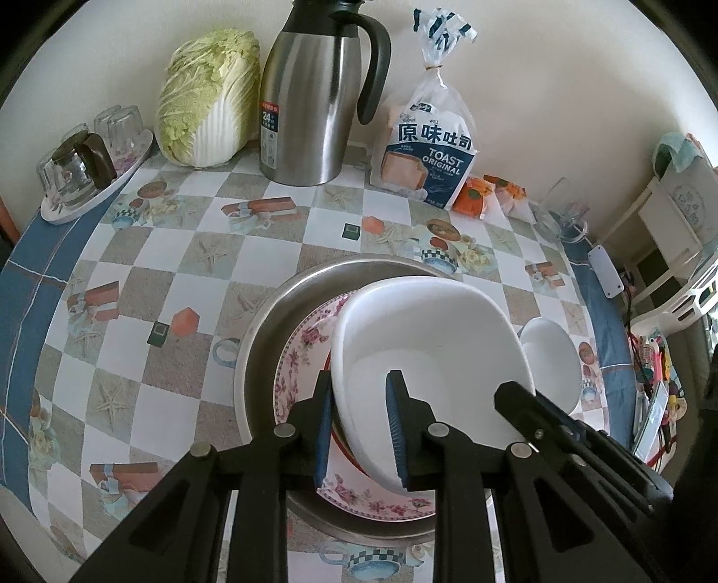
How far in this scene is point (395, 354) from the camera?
0.167m

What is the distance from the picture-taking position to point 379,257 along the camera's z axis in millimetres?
247

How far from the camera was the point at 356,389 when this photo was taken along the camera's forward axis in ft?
0.489

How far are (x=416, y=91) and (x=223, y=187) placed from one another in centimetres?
28.8

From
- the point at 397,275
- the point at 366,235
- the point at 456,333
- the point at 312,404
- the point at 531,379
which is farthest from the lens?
the point at 366,235

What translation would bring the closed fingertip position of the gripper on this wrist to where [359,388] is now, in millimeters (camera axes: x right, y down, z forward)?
(1, 10, 19)

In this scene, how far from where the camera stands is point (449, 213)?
38.9cm

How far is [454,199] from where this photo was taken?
0.371 metres

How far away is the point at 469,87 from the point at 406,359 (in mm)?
460

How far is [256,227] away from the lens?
0.301 meters

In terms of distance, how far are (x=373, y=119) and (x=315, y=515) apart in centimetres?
52.9

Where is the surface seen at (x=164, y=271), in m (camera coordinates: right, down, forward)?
(-0.213, -0.040, 0.248)

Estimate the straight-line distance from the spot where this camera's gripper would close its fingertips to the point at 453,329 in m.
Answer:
0.069

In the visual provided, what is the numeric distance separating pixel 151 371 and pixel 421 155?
394 mm

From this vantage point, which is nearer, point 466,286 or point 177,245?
point 466,286

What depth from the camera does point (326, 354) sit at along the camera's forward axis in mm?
216

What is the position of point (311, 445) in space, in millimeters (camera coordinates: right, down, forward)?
(-14, 43, 77)

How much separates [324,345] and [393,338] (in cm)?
7.0

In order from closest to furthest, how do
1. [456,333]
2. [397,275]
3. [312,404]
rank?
[312,404] < [456,333] < [397,275]

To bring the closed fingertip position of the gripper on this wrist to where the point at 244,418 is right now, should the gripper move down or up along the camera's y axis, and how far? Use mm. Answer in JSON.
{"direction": "down", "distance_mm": 34}

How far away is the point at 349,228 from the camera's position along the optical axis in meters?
0.327

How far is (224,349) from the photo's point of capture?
9.04 inches

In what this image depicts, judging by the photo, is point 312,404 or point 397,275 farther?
point 397,275

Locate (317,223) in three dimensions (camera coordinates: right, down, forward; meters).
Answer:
(-0.049, -0.102, 0.321)

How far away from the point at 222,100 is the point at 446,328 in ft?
1.149

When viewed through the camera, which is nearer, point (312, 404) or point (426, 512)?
point (312, 404)

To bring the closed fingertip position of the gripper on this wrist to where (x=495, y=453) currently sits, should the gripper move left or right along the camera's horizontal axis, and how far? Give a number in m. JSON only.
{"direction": "right", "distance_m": 0.043}
